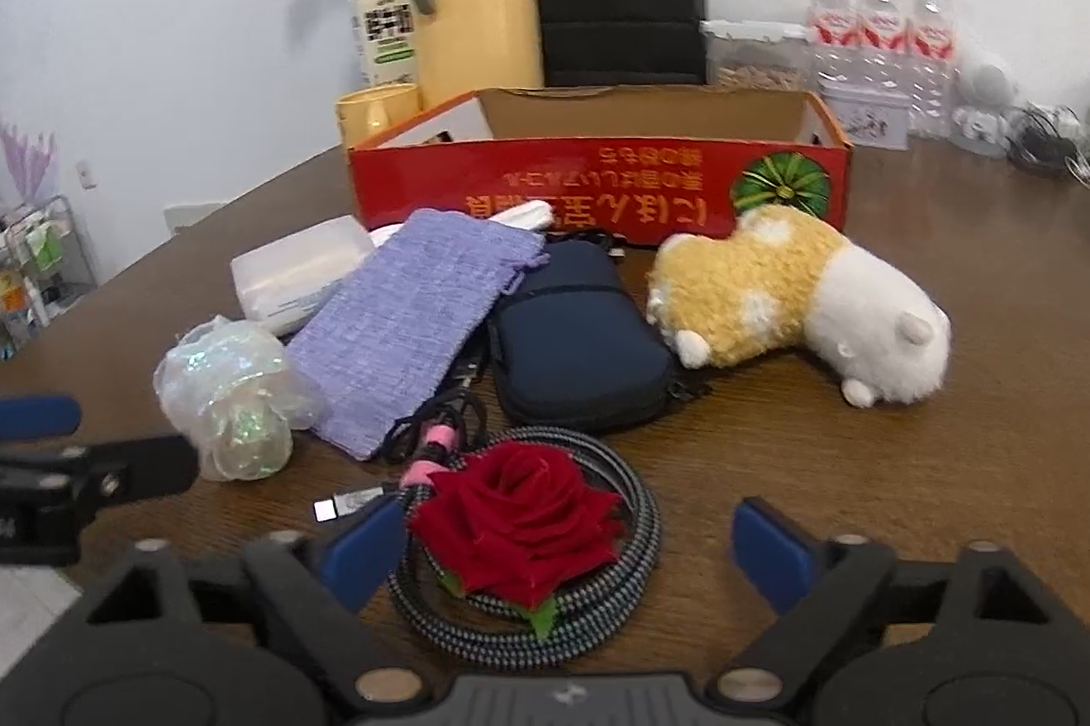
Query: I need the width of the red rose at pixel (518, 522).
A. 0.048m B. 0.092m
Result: A
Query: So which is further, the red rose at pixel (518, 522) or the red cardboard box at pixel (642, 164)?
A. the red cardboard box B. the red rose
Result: A
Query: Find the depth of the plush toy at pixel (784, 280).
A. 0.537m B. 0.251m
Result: B
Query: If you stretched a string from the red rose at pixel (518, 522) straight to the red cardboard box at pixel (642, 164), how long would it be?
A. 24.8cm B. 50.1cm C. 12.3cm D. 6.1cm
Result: A
